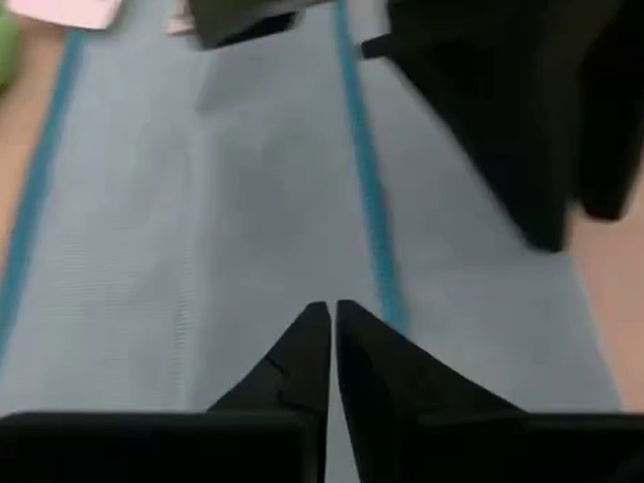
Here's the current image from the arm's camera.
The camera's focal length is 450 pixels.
3D dist point [42, 107] to point [295, 245] - 128 mm
point [345, 185] depth estimate - 170 mm
the light blue towel @ [242, 210] distance from lens - 164 mm
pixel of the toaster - Not in frame
